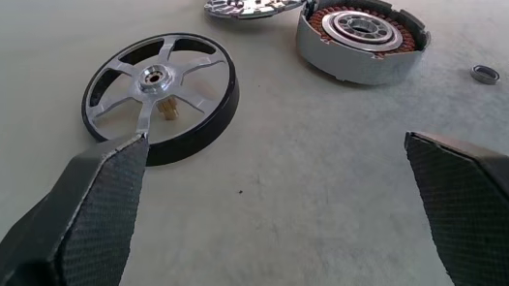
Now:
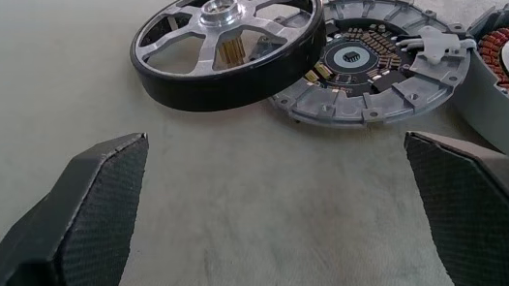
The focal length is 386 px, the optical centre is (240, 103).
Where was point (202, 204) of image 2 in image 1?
[155, 263]
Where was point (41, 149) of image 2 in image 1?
[2, 217]
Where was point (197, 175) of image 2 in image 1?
[151, 236]
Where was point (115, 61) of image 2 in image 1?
[74, 125]
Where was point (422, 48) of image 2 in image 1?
moved
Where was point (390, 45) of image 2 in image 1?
moved
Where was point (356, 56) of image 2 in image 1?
moved
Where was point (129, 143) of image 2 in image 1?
on the gripper
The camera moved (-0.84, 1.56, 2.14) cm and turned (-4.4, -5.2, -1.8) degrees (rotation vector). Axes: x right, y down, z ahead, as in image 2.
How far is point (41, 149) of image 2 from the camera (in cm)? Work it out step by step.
Match in image 1: (2, 217)
Lens distortion: too large to triangulate
Depth by eye ≈ 16.2 cm
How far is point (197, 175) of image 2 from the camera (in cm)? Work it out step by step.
Match in image 1: (151, 236)
Lens distortion: small
Corrected for the turn = (151, 236) rotated by (4.4, 5.2, 1.8) degrees = (185, 200)
Disparity in y = 200 - 175 = 25 px
Pixels from centre = 200 - 103 = 97 px
Depth = (focal length · move down - pixels from centre · move ahead) / disparity = (386 · 1.56 - 97 · 2.14) / 25 = (602.16 - 207.58) / 25 = 394.58 / 25 = 15.8 cm
